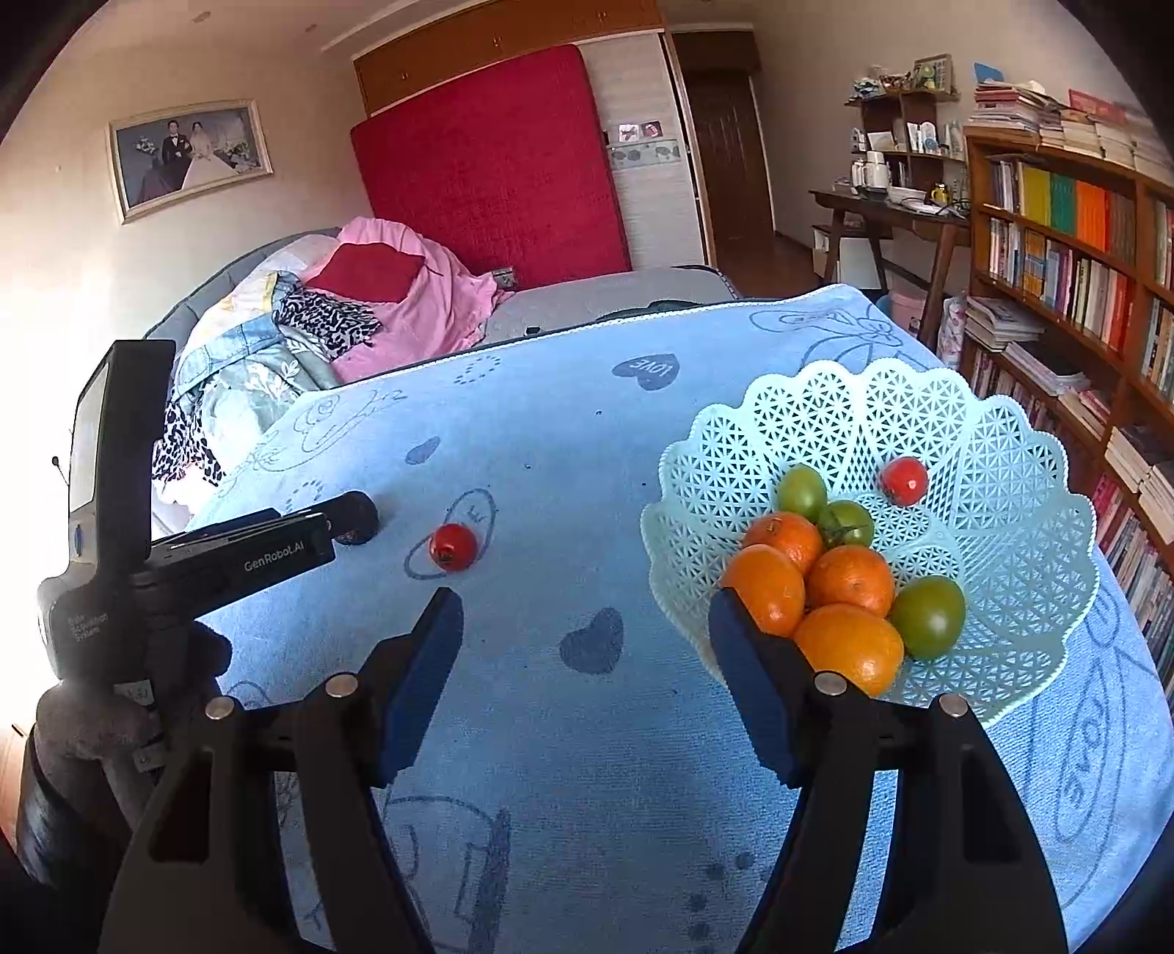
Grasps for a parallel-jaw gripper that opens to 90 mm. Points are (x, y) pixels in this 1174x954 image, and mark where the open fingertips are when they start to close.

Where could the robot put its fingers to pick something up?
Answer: [[415, 575], [502, 535]]

